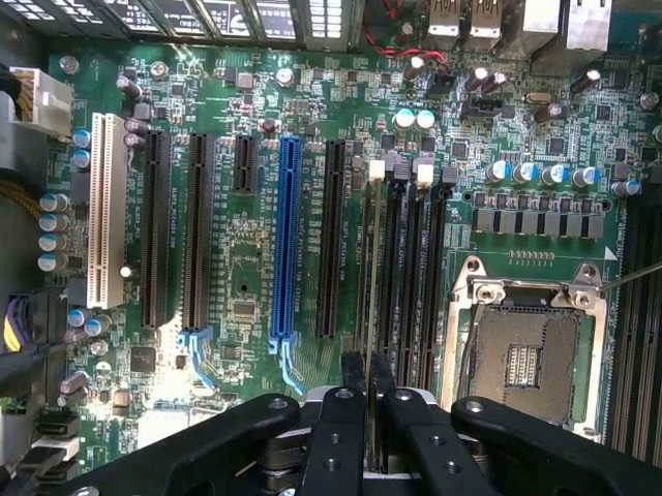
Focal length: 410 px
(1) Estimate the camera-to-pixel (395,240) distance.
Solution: approximately 19 cm
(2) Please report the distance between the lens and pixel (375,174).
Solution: approximately 17 cm
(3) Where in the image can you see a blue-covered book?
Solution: no blue-covered book visible
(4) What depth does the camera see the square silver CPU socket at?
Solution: approximately 19 cm
